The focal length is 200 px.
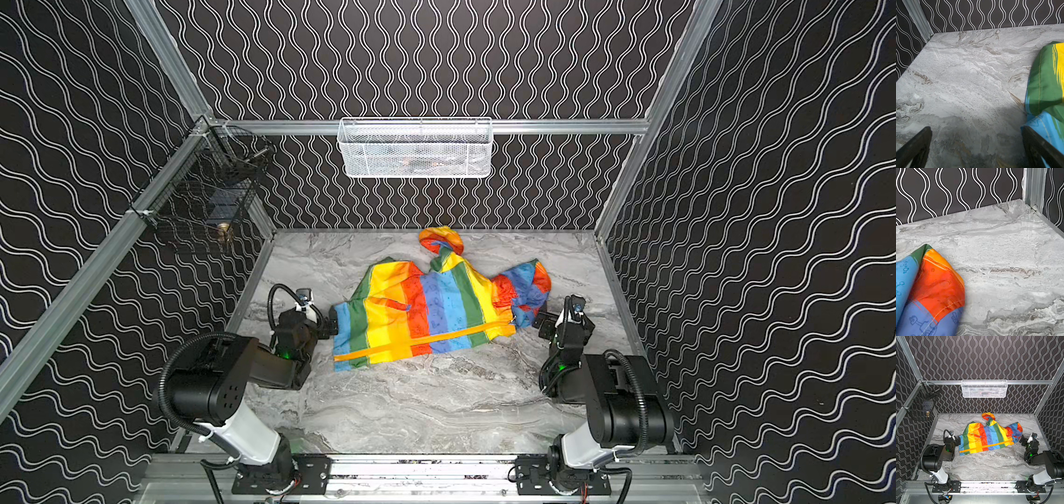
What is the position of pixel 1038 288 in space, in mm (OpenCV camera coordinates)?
(76, 45, 261)

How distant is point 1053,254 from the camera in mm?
311

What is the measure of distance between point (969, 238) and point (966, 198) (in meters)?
0.137

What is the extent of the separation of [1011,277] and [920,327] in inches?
5.27

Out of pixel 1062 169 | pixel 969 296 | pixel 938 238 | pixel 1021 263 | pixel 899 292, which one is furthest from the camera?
pixel 1062 169

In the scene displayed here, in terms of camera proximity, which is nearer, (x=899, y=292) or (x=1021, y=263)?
(x=899, y=292)

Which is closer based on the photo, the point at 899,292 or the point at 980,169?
the point at 899,292

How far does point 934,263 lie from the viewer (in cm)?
27.7

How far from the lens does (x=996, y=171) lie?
1.493 ft

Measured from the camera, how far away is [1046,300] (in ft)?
0.803

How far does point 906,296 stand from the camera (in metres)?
0.227

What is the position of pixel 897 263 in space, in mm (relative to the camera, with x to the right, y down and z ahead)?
(-108, 15, 263)

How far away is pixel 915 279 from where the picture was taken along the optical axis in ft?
0.823

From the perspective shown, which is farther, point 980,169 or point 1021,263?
point 980,169

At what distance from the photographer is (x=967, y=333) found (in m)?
0.220

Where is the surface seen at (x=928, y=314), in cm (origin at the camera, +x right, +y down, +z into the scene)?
(-5.7, 6.5, 21.8)

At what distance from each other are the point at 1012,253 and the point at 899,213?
271mm

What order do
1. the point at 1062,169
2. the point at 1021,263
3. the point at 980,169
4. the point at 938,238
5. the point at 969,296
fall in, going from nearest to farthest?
the point at 969,296
the point at 1021,263
the point at 938,238
the point at 1062,169
the point at 980,169

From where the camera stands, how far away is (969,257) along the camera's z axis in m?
0.324

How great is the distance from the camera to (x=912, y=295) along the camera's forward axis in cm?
25.3

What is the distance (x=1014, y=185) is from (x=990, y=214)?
0.117m

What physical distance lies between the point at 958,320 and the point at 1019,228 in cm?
21.1

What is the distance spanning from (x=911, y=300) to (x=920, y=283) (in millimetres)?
29
